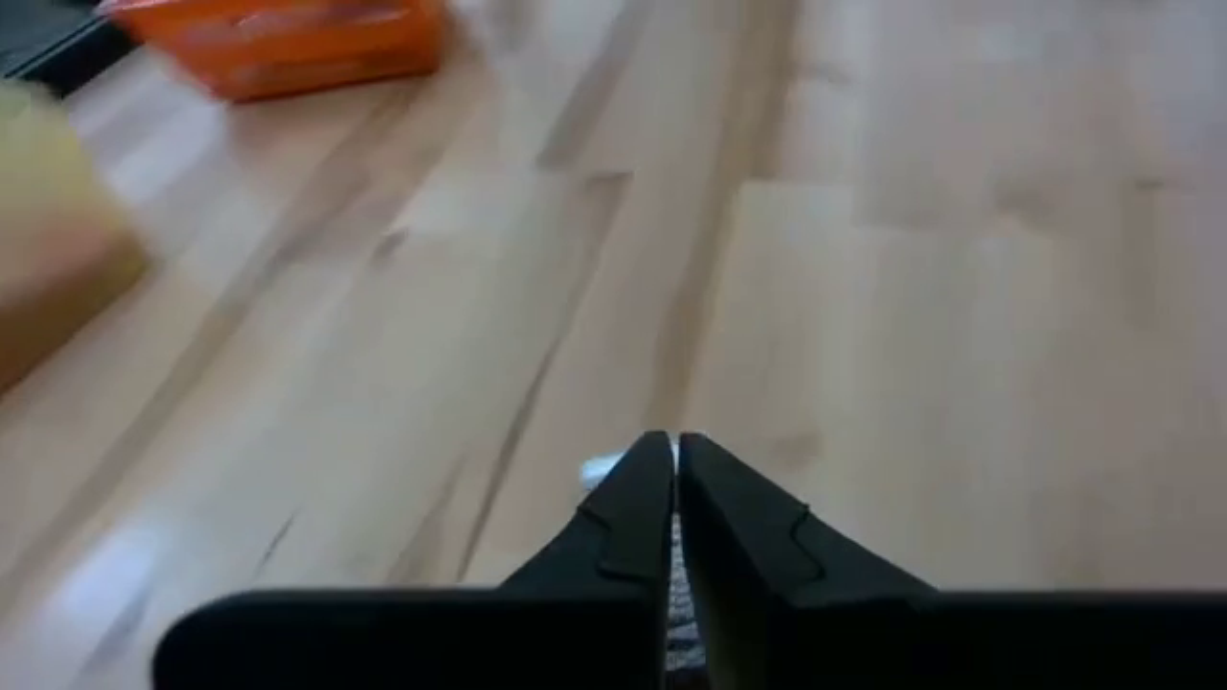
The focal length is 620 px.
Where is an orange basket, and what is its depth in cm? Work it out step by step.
Pixel: (261, 48)
Edge pixels: (162, 50), (441, 50)
Span in the image = 441 - 162 = 279 px
True span ≈ 13.5 cm
Depth = focal length × true span / span in the image = 620 × 13.5 / 279 = 30.0 cm
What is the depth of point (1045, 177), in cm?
21.8
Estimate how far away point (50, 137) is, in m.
0.209
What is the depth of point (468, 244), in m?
0.235
